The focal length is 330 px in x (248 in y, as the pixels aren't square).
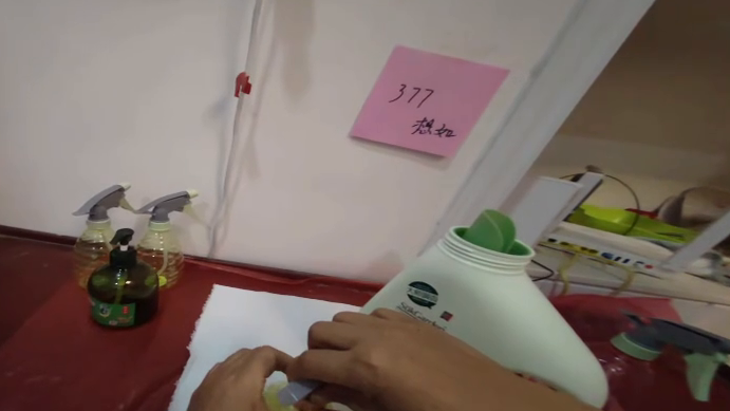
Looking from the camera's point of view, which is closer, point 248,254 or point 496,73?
point 496,73

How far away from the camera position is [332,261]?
0.57m

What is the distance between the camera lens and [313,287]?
0.54 meters

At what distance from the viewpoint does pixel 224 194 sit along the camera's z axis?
0.47 m

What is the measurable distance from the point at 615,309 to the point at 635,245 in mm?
219

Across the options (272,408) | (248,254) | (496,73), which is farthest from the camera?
(248,254)

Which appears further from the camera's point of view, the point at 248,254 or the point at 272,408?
the point at 248,254

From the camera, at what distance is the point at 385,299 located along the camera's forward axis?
0.33 meters

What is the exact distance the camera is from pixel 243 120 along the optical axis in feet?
1.38

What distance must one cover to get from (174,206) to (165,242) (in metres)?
0.07

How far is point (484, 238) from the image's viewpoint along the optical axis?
0.961 ft

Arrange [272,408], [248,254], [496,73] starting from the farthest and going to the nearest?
[248,254]
[496,73]
[272,408]

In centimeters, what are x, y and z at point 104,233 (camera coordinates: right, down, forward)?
(-33.1, 4.7, 34.7)

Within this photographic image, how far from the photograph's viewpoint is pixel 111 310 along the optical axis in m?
0.31

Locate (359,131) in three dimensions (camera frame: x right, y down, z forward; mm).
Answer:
(-13, -128, 469)

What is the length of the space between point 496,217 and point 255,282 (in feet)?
1.16

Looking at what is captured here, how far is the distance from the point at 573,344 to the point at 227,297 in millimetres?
368

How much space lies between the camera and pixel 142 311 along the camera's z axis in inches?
13.35

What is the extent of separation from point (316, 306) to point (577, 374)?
300 millimetres

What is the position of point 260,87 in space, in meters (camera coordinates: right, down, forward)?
(-0.130, -0.200, 0.411)

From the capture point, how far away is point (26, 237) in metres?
0.42

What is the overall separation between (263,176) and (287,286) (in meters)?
0.23
